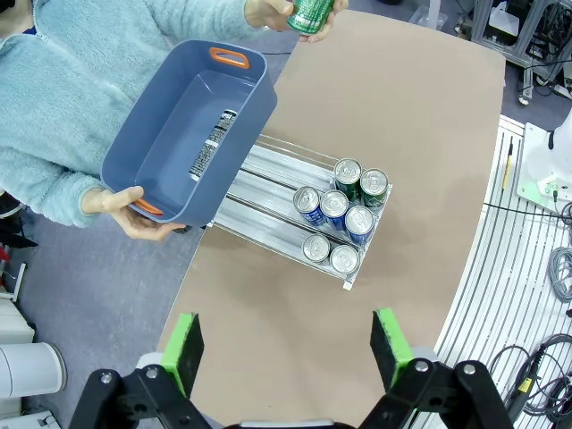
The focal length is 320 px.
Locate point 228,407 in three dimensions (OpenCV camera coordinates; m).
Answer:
(-0.141, 0.454, 0.667)

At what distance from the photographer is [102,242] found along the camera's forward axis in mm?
1933

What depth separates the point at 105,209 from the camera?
521mm

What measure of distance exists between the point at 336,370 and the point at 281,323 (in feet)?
0.53

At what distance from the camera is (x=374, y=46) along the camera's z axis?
0.79 meters

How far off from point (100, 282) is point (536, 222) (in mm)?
2294

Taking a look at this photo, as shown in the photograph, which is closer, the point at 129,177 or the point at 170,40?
the point at 129,177

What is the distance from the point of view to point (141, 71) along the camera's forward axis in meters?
0.58

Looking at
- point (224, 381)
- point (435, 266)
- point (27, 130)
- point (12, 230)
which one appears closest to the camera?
point (27, 130)

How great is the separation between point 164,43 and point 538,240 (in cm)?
107.7

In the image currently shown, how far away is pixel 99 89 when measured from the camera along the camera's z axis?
521 millimetres

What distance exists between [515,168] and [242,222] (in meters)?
0.77

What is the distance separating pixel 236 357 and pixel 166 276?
122.4cm

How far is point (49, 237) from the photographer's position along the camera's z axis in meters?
2.08

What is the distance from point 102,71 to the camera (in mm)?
511

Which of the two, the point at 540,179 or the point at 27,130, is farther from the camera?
the point at 540,179

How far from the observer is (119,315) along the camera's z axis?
5.834 feet

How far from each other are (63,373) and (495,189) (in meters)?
2.65

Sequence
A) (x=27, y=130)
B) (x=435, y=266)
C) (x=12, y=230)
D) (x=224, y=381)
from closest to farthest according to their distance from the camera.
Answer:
(x=27, y=130)
(x=435, y=266)
(x=224, y=381)
(x=12, y=230)

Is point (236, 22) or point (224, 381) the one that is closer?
point (236, 22)

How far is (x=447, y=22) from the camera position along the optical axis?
171.8 cm

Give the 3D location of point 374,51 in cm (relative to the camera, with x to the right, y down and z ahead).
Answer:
(23.8, -45.6, 78.5)

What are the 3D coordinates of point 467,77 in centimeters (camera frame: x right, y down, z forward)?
(48.0, -37.3, 70.9)
